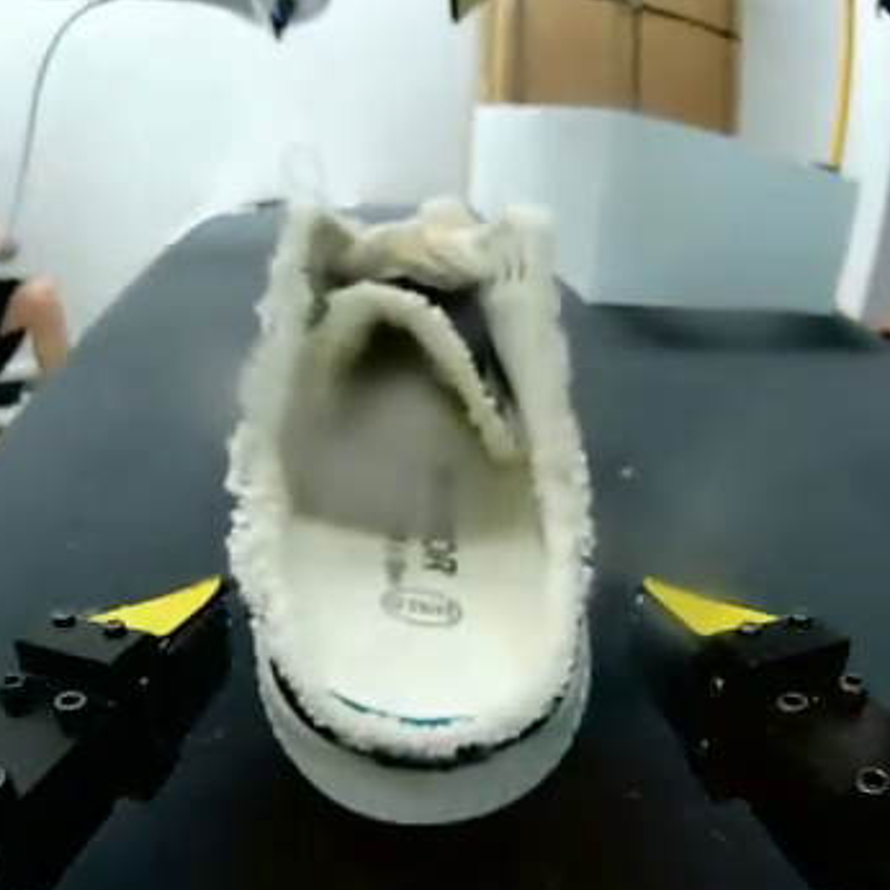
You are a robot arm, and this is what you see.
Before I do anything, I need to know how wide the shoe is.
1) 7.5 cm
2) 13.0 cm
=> 1
